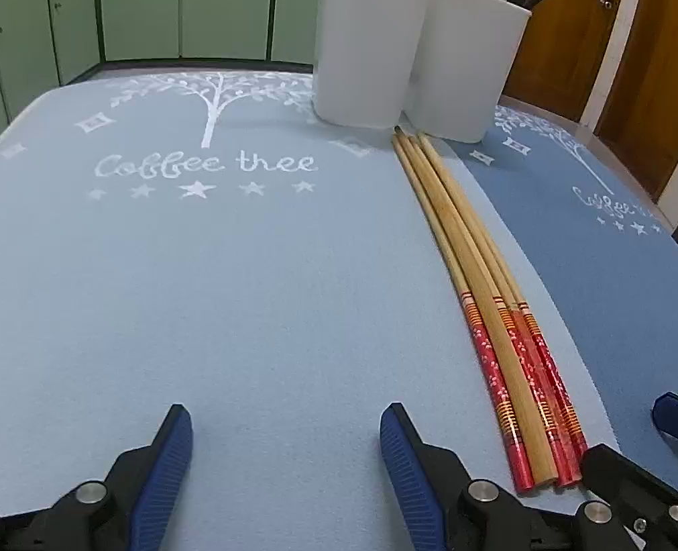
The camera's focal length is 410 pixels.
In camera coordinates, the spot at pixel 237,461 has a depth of 0.112 meters.
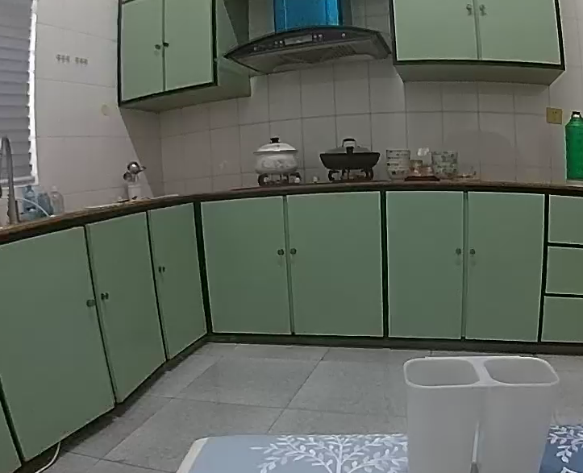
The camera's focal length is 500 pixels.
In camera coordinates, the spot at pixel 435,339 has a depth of 2.212 meters.
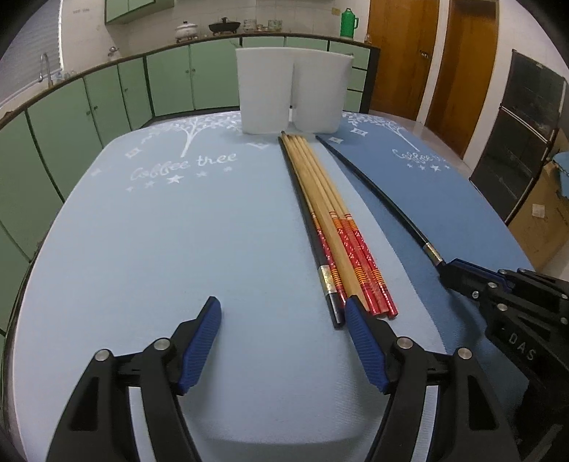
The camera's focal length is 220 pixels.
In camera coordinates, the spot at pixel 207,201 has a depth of 0.185 meters.
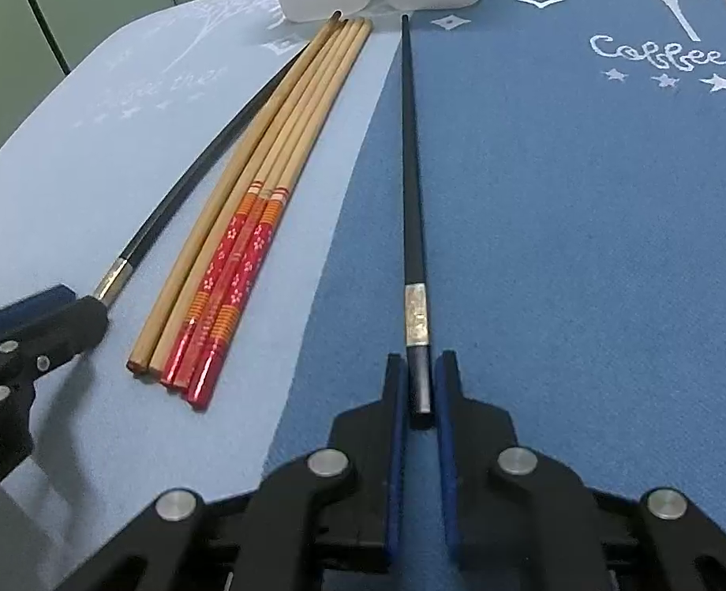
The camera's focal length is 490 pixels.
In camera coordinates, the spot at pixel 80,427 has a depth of 0.145 meters.
